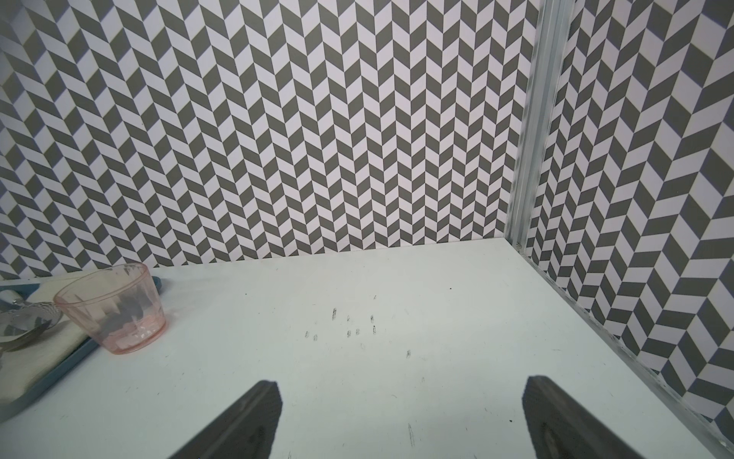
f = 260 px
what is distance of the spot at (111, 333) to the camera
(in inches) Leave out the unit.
11.6
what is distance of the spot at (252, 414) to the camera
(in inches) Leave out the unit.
2.9
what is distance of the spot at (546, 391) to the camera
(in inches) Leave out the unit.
3.1
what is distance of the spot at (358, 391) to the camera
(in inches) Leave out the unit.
9.7
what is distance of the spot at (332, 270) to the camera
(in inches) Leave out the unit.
17.3
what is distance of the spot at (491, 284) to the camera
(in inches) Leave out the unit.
15.2
